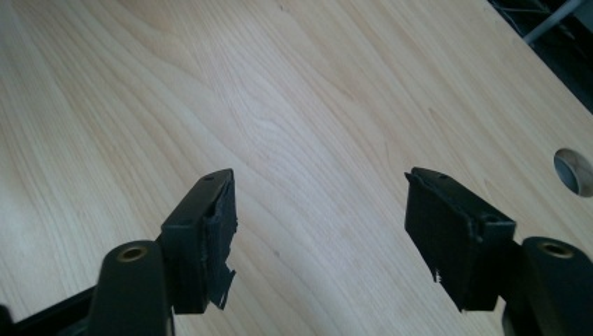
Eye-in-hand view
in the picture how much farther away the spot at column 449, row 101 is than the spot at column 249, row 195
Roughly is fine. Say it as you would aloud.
Seventy-nine millimetres
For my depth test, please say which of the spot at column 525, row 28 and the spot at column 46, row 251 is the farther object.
The spot at column 525, row 28
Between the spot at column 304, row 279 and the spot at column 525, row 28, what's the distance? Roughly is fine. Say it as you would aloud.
One thousand eight hundred forty-four millimetres
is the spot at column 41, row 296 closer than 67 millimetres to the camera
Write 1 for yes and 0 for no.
0
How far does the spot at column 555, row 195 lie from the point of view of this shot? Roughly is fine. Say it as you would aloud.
Two hundred sixty-nine millimetres
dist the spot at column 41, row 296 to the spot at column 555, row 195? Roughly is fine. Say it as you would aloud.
Three hundred eighty-one millimetres
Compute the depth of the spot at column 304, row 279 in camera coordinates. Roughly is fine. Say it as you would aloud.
One hundred eighty-nine millimetres
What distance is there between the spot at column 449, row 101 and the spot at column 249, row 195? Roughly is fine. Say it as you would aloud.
Two hundred five millimetres
